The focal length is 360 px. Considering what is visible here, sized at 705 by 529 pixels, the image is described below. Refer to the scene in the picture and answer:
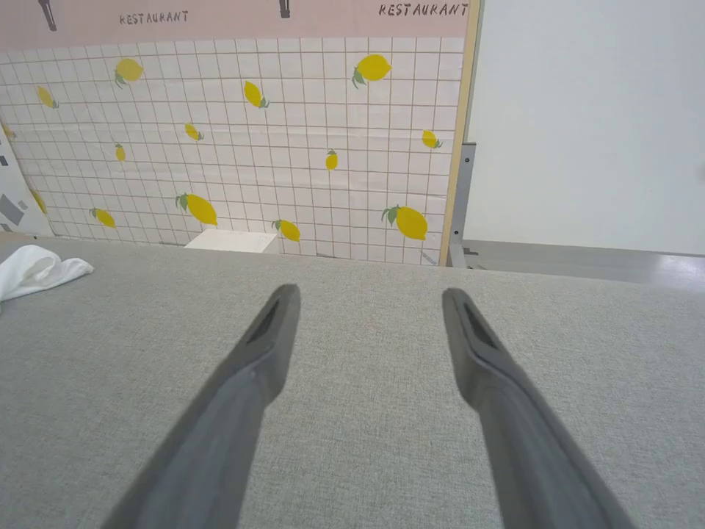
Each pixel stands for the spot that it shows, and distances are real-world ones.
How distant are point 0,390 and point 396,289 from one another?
352 mm

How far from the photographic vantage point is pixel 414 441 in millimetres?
235

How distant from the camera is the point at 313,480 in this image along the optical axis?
0.706 ft

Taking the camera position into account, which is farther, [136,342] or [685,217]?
[685,217]

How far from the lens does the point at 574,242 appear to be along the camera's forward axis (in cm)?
105.9

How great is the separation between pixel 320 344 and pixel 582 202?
0.99 m

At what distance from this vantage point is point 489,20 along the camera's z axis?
0.82 meters

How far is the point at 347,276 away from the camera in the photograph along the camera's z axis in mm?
422

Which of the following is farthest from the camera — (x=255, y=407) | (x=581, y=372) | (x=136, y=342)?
(x=136, y=342)

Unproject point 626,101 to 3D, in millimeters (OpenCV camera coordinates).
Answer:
(673, -399, 854)

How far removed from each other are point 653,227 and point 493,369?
1.24 meters

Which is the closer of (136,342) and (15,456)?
(15,456)

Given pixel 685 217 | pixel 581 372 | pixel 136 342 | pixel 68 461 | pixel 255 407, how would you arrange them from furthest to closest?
pixel 685 217
pixel 136 342
pixel 581 372
pixel 68 461
pixel 255 407

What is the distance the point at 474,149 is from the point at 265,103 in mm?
557

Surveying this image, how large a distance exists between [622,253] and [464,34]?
795mm

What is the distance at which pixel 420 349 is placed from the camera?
11.99 inches

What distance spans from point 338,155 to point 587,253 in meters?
0.80

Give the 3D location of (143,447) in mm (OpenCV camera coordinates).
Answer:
(-136, 119, 234)

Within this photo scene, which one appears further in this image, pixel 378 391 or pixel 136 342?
pixel 136 342

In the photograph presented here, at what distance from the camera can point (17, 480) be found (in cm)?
21.7

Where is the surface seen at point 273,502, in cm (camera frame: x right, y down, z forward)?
(-4.5, 13.6, 20.5)

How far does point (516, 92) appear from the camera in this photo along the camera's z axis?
89.1cm

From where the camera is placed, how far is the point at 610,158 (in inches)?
36.41
